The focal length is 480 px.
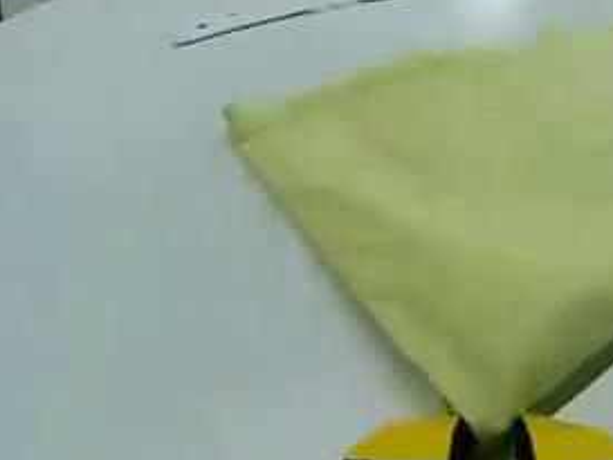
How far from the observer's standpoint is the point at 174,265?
198 millimetres

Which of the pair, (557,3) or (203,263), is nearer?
(203,263)

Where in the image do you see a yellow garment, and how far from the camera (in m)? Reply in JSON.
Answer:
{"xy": [510, 196], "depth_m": 0.184}

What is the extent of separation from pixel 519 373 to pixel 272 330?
0.085 m

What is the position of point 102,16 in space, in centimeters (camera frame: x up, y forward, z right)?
(26.2, 54.3, -29.4)

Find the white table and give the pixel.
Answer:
(16, 295)

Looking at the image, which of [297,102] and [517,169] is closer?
[517,169]

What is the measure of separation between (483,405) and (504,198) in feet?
0.313

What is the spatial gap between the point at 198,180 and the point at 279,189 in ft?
0.161

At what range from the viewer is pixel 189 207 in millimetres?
224

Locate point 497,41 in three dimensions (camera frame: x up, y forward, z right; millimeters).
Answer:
(148, 324, 139)

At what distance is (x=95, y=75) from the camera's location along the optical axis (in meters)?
0.383

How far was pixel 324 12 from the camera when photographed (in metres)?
0.409

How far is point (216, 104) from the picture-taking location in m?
0.296

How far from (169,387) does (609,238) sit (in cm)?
17.5

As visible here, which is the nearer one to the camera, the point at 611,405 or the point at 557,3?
the point at 611,405

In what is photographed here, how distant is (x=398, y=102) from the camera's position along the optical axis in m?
0.253

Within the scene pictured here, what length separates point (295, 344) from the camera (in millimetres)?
161

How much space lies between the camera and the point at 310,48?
34.4 centimetres
